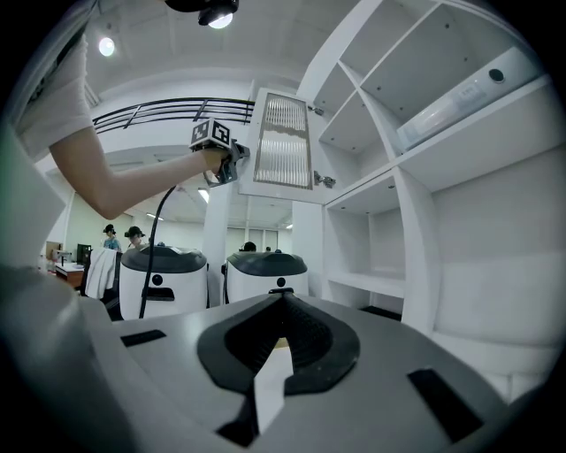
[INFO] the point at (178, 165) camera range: 8.9 in.
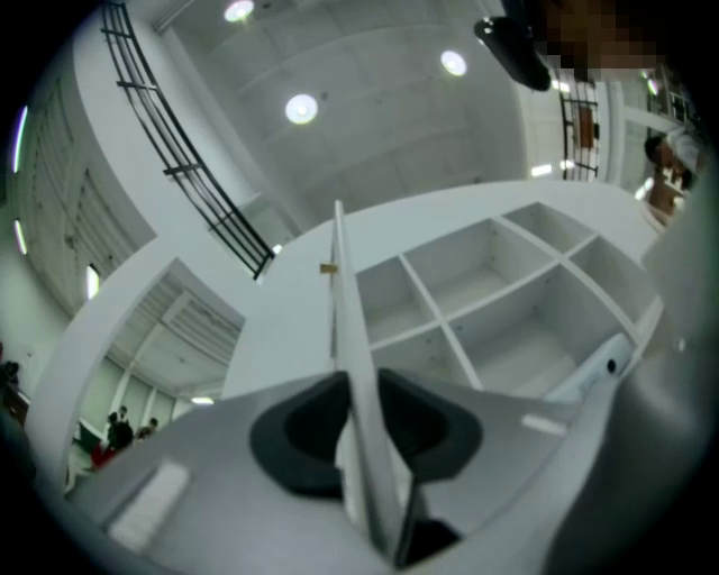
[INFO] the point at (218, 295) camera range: 44.7 in.
